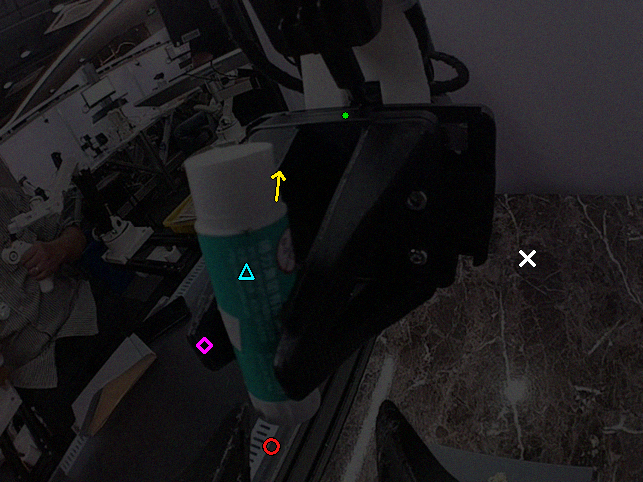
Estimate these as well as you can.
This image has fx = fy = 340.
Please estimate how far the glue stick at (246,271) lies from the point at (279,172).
About 4.7 centimeters.
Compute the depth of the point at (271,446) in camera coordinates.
Estimated at 41.8 centimeters.
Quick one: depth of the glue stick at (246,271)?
6.6 centimeters, roughly.
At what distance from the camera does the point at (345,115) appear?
11.3 centimeters or so.
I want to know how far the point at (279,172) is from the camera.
Around 10.4 centimeters.
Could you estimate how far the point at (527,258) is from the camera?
Roughly 50.3 centimeters.
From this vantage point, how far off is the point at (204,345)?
The point at (204,345) sits about 7.9 centimeters away.
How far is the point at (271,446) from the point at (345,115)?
Straight line: 45.2 centimeters.
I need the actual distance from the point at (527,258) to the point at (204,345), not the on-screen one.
They're about 57.7 centimeters apart.
